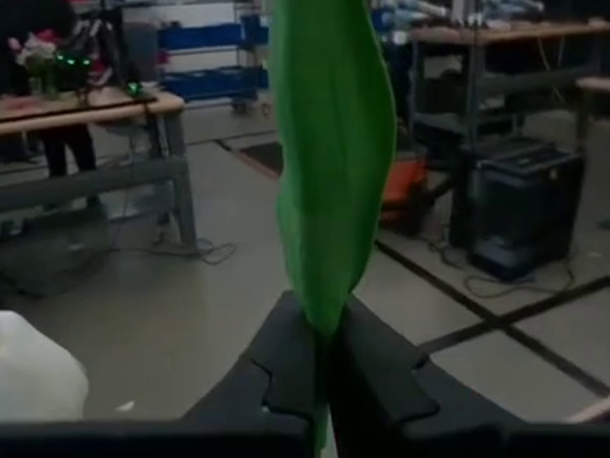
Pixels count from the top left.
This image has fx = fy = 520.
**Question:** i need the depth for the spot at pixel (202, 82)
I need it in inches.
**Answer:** 224.2 in or so.

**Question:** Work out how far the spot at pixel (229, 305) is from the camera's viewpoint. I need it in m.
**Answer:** Its depth is about 2.379 m.

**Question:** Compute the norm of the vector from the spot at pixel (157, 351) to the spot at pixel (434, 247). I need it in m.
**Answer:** Roughly 1.573 m.

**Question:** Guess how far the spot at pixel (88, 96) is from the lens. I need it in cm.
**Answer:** Its depth is about 261.6 cm.

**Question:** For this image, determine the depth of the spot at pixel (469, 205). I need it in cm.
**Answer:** That's 266.0 cm.

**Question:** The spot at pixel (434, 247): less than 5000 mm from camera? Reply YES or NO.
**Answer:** YES.

